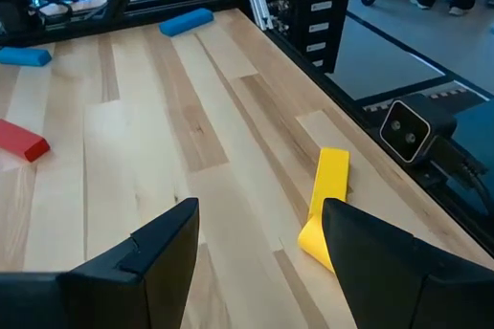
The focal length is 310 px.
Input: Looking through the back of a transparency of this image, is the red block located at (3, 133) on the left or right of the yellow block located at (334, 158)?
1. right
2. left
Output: 1.
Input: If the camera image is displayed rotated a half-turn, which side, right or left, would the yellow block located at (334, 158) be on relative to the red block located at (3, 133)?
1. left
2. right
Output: 1.
